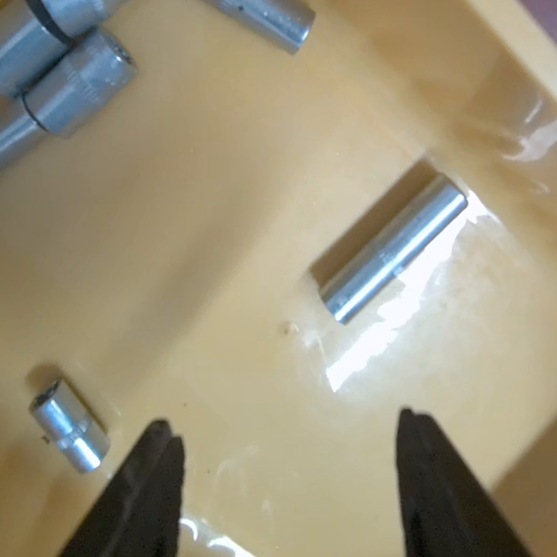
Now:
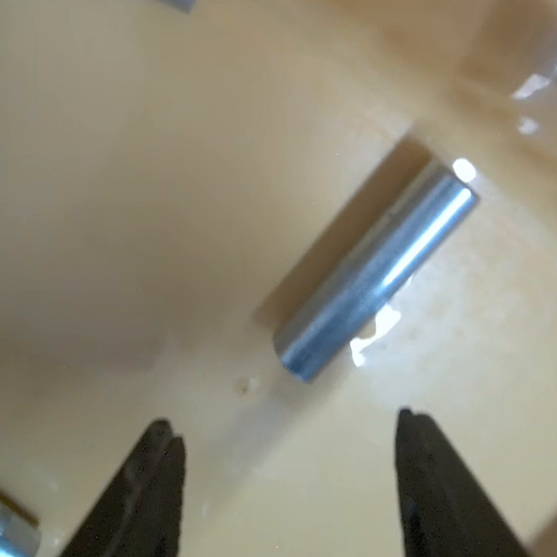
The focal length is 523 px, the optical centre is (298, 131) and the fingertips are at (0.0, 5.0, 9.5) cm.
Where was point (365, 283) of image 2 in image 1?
[385, 261]
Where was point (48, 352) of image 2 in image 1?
[147, 285]
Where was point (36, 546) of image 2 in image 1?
[107, 447]
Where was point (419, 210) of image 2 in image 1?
[425, 211]
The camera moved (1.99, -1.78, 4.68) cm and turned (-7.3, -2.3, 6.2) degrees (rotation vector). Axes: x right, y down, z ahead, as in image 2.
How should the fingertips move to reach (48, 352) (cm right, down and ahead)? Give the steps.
Match in image 1: (147, 285)
Lens distortion: small
With the camera's turn undone = (147, 285) rotated by (7.3, 2.3, -6.2) degrees = (187, 227)
Parallax in x = 187 − 48 = 139 px
Pixels from centre = 187 − 298 = -111 px
Depth = (focal length × move right − pixels from centre × move ahead) ÷ parallax = (523 × 1.99 − (-111) × 4.68) ÷ 139 = (1040.77 − (-519.48)) ÷ 139 = 1560.25 ÷ 139 = 11.2 cm
Right of the camera ≈ -5.3 cm
Down from the camera ≈ 4.4 cm
Offset = (right, down, depth) − fingertips = (-5.3, 4.4, 11.2) − (0.0, 5.0, 9.5) = (-5.3, -0.6, 1.7) cm
Between the fingers? no
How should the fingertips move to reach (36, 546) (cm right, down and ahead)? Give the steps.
Match in image 1: (107, 447)
Lens distortion: small
With the camera's turn undone = (107, 447) rotated by (7.3, 2.3, -6.2) degrees = (171, 375)
Parallax in y = 375 − 546 = -171 px
Pixels from centre = 375 − 131 = 244 px
Depth = (focal length × move down − pixels from centre × move ahead) ÷ parallax = (523 × (-1.78) − 244 × 4.68) ÷ (-171) = (-930.94 − 1141.92) ÷ (-171) = -2072.86 ÷ (-171) = 12.1 cm
Right of the camera ≈ -6.1 cm
Down from the camera ≈ 9.0 cm
Offset = (right, down, depth) − fingertips = (-6.1, 9.0, 12.1) − (0.0, 5.0, 9.5) = (-6.1, 4.0, 2.6) cm
Between the fingers? no
